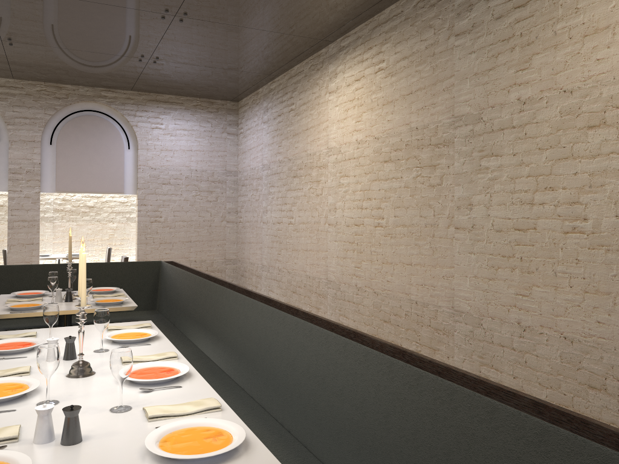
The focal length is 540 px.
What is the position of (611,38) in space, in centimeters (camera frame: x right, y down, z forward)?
(200, -113, 355)

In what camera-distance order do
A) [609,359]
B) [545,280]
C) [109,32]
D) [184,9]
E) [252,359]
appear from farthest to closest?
[109,32] > [184,9] > [545,280] > [609,359] > [252,359]

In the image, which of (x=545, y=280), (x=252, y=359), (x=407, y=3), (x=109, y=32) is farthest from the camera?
(x=109, y=32)

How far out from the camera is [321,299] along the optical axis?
24.2ft

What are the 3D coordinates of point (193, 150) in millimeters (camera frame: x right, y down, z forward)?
(-2265, -1151, 10477)

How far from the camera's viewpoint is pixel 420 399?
177 cm

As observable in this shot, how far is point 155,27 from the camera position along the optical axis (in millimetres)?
6638

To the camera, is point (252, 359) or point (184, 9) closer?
point (252, 359)

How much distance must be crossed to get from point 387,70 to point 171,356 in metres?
4.24

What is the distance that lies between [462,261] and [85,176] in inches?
291

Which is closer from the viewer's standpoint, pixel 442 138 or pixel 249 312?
pixel 249 312

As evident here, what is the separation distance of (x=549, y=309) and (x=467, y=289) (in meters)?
0.87

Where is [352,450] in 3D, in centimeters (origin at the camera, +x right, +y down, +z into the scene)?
(17, 95, 212)

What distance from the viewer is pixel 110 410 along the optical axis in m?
2.05

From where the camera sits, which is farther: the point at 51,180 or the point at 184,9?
the point at 51,180

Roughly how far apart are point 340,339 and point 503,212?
2.62 m

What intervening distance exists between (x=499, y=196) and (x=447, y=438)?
10.3 feet

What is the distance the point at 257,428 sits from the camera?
8.86 ft

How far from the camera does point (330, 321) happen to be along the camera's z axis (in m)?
2.72

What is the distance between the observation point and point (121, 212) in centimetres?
1130

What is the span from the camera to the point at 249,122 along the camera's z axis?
10256mm

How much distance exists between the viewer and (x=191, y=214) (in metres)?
10.4

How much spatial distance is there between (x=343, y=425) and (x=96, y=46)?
6.81m
